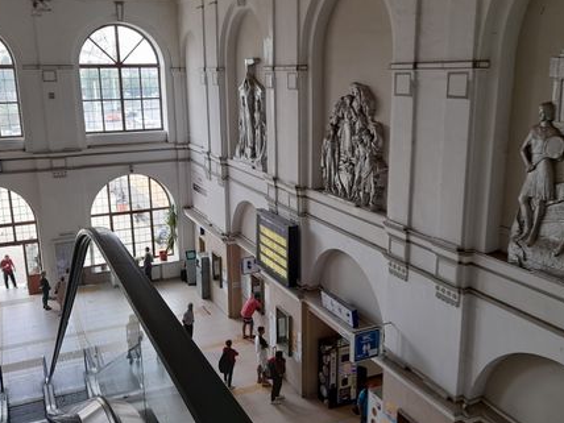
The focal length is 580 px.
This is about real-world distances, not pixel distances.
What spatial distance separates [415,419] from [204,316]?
9.06m

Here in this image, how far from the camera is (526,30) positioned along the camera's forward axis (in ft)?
20.3

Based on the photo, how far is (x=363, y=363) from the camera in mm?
12211

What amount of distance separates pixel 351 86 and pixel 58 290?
11.4 meters

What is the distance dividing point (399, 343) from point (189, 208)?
466 inches

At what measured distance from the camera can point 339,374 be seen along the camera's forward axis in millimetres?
11324

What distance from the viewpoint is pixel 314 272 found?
36.2ft

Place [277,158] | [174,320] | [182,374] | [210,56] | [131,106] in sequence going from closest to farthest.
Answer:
[182,374]
[174,320]
[277,158]
[210,56]
[131,106]

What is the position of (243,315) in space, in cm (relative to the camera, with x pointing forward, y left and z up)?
(1393, 94, -250)

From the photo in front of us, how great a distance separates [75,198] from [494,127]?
554 inches

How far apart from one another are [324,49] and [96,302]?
5675 mm

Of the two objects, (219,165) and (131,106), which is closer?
(219,165)

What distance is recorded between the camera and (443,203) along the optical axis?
7.18 meters

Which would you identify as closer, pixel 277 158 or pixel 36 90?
pixel 277 158

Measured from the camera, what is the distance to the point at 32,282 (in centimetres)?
1789

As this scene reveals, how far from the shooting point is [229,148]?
14901 mm

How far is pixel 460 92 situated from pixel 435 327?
2978 millimetres

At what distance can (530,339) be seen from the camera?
6.21m

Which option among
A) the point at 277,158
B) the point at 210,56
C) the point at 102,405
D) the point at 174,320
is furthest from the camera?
the point at 210,56

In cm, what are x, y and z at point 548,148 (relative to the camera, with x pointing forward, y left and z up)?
(590, -268, 64)

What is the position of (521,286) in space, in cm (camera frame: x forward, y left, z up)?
(626, -256, -80)

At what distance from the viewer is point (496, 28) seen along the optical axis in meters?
6.30

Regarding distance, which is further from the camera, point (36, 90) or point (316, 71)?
point (36, 90)
